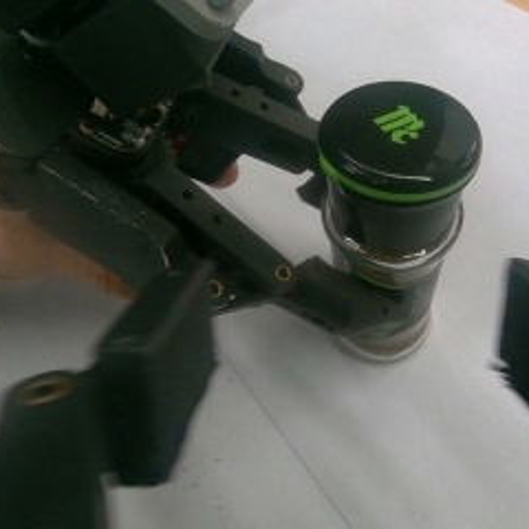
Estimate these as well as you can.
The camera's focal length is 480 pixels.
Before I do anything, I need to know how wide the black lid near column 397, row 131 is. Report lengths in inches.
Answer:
approximately 1.6 in
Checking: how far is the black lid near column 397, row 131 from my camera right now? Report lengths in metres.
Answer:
approximately 0.118 m
